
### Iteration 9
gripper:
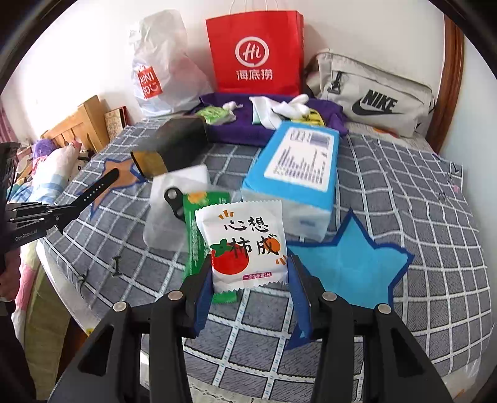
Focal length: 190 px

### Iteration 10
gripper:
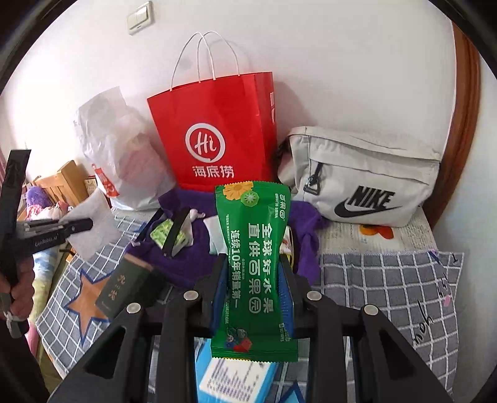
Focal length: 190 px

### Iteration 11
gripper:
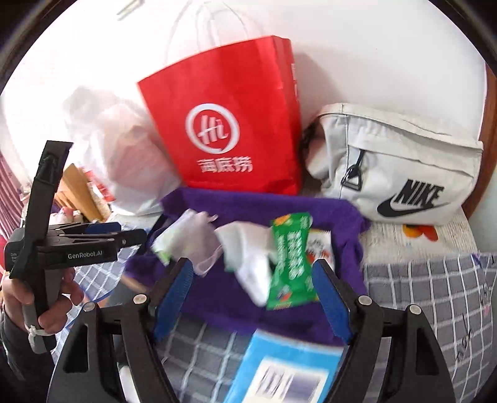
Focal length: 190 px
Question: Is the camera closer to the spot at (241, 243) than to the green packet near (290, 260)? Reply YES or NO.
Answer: NO

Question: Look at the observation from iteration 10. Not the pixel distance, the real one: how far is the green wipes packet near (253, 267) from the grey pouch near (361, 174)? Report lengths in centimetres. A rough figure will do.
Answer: 28cm

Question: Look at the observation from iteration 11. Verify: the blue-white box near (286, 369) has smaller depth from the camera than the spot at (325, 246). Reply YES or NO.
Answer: YES

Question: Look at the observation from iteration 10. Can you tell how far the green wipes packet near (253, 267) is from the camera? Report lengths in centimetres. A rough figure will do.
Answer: 11cm

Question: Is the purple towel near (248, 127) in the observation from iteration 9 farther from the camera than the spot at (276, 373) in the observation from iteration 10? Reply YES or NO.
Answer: YES

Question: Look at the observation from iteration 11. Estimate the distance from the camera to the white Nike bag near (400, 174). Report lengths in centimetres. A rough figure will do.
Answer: 21cm

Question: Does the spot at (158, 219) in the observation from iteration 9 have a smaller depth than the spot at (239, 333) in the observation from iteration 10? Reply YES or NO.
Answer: NO

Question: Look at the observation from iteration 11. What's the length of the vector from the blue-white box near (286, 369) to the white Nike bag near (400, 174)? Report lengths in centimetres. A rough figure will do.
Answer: 28cm

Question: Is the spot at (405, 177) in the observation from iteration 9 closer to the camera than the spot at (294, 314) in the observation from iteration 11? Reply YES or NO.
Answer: NO

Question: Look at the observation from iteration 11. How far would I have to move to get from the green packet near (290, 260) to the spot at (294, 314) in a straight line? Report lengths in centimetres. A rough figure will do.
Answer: 7cm

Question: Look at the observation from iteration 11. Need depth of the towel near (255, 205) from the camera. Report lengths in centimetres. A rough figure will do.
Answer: 33cm

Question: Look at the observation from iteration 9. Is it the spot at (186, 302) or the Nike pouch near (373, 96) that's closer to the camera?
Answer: the spot at (186, 302)

